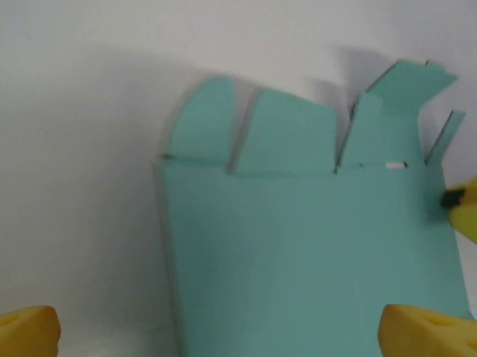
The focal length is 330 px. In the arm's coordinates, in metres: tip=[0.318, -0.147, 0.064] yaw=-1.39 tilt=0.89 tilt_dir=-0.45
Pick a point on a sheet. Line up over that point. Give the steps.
Sheet: pixel (300, 268)
Where the gripper would land: (140, 308)
Error right in the image ≈ 0.096 m
Error up in the image ≈ 0.017 m
Image right, in the arm's axes = (cos(yaw), sin(yaw)) = (cos(-1.39), sin(-1.39)) = (0.180, -0.984)
Image up, in the arm's axes = (-sin(yaw), cos(yaw)) = (0.984, 0.180)
Move = error right × image right + error up × image up = 0.096 × (0.180, -0.984) + 0.017 × (0.984, 0.180) = (0.034, -0.091) m
Goal = tip + move = (0.318, -0.147) + (0.034, -0.091) = (0.352, -0.238) m
Length of the move = √(0.034² + (-0.091)²) = 0.097 m
Lined up before moving (within 0.02 m)? 0.097 ≥ 0.02, so no
